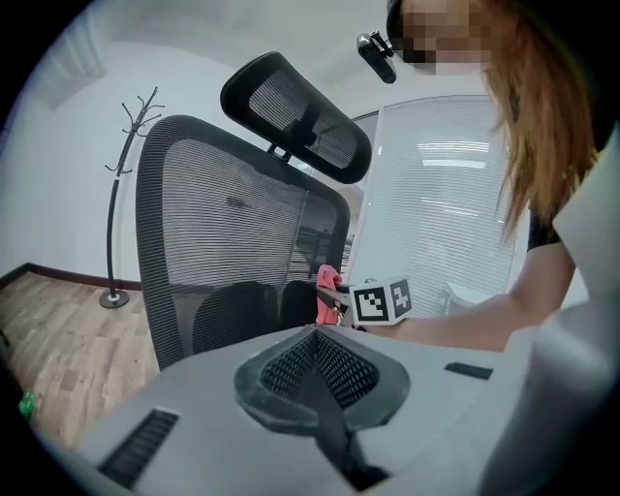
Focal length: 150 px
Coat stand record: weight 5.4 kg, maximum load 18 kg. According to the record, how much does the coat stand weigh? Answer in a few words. 5.4 kg
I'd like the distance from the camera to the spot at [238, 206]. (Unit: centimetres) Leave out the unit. 25.0
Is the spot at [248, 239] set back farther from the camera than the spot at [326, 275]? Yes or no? No.
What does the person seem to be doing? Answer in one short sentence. The person seems to be reaching toward a small pinkish-red item near the office chair.
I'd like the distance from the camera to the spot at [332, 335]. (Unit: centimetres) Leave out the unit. 8.9
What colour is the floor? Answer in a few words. Light brown
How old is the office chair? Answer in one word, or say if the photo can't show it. Unknown
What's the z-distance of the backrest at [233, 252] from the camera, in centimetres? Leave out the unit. 24.0
